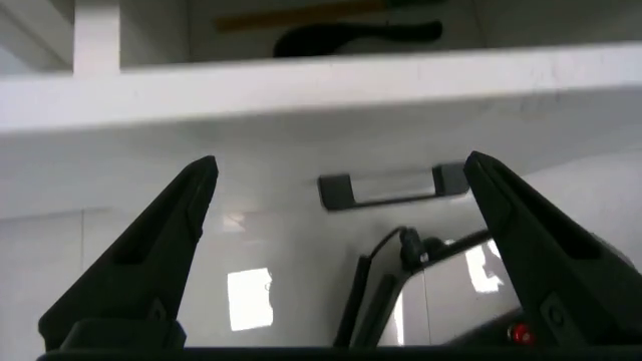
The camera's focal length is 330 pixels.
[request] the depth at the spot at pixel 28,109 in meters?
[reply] 0.134
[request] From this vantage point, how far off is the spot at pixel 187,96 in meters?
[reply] 0.139
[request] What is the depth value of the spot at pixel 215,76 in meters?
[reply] 0.140
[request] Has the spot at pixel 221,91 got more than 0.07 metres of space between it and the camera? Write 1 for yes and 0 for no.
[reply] 1
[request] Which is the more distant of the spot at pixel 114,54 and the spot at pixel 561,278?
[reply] spot at pixel 114,54
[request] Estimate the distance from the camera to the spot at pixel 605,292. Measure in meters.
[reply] 0.069
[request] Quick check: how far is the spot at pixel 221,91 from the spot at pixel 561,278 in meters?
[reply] 0.134
